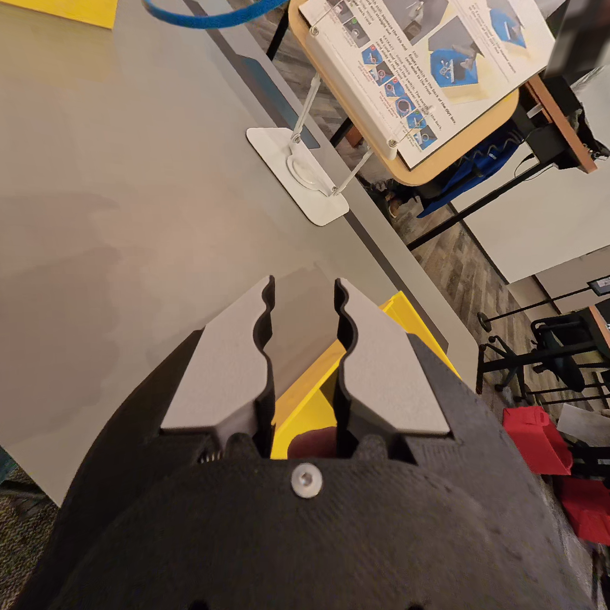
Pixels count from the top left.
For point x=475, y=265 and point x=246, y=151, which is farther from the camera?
point x=475, y=265

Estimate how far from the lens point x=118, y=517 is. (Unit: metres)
approximately 0.04m

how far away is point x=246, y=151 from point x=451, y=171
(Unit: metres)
approximately 1.89m

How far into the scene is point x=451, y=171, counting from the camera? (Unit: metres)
approximately 1.80m

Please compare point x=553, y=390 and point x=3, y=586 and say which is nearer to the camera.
point x=3, y=586

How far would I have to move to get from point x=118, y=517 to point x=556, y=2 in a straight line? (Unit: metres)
approximately 4.30m

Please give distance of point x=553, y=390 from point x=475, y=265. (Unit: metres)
approximately 1.79m

